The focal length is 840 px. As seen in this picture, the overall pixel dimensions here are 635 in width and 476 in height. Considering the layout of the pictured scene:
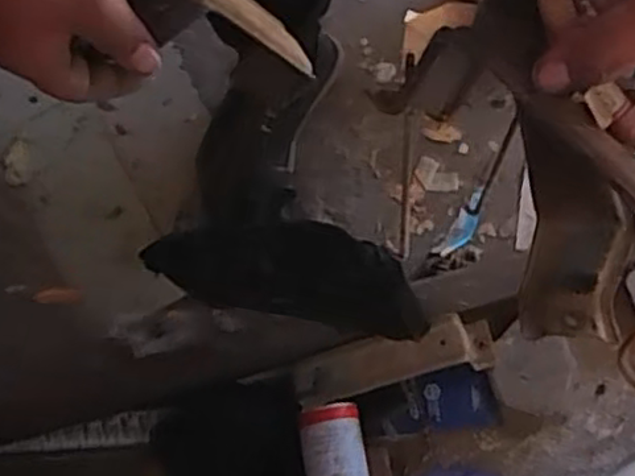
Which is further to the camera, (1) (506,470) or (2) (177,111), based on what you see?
(2) (177,111)

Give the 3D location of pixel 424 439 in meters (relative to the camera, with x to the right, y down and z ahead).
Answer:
(0.120, 0.227, 0.929)

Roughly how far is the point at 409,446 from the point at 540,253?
545mm

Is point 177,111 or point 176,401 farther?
point 177,111

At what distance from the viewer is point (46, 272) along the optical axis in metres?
1.012

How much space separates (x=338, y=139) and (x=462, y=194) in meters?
0.167

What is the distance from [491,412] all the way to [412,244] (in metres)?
0.221

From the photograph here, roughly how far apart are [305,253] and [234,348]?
0.254 meters

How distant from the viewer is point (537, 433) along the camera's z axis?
0.908 m

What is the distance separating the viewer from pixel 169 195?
1039 mm

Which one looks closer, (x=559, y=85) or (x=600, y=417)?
(x=559, y=85)

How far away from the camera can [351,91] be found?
1.051 metres

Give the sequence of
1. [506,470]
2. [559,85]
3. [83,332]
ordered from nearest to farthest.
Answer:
[559,85], [506,470], [83,332]

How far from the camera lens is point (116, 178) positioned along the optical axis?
103.7cm

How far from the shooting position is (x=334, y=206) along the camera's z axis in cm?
101.9

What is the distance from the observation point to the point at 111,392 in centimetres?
95.7

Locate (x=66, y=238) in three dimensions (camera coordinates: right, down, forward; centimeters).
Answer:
(-29.8, 0.1, 102.5)

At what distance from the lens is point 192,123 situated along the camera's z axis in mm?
1058

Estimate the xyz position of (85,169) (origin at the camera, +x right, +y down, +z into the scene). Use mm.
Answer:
(-281, -83, 1045)

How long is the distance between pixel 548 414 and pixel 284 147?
43.7cm

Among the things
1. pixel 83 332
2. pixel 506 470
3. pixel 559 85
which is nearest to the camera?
pixel 559 85

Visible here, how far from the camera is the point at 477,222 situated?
3.264 feet

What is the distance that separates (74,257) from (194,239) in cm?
31.7
